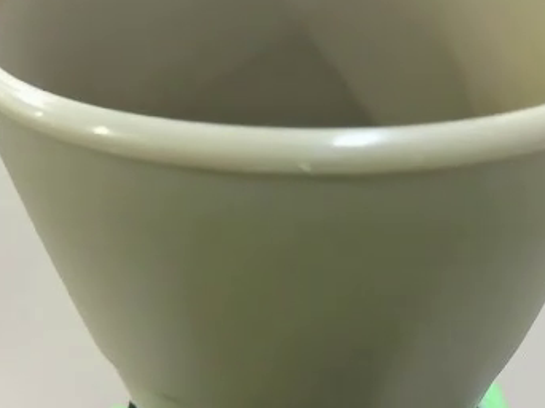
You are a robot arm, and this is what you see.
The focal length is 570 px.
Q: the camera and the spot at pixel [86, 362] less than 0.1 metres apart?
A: nope
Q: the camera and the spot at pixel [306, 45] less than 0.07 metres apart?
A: nope
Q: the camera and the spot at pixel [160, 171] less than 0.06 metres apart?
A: yep
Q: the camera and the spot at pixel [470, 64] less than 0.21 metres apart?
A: yep
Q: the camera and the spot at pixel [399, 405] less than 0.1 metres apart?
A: yep
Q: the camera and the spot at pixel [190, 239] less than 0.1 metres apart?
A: yep
